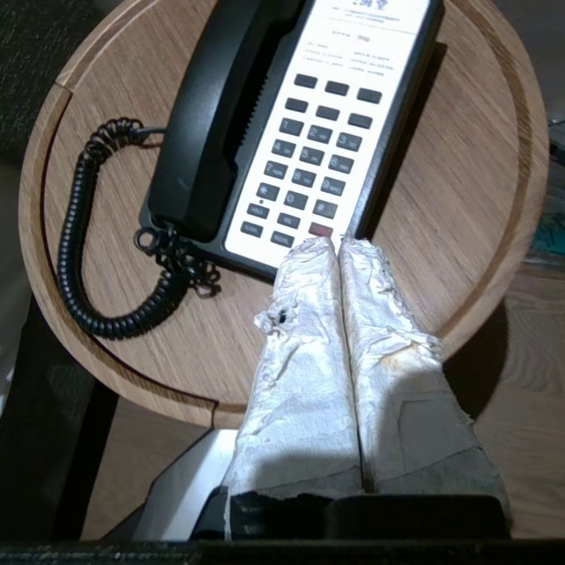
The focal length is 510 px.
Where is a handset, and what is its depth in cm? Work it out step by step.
Position in the image: (246, 24)
Edge pixels: (178, 94), (247, 120)
Apparent size = sqrt((247 - 178)**2 + (120 - 94)**2) = 74 px
Real size ~ 4.6 cm
Distance from the camera = focal length * real size / apparent size = 510 * 4.6 / 74 = 31.7 cm
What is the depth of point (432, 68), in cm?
37.0
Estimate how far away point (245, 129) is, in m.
0.332
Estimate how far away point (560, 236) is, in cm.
75.0
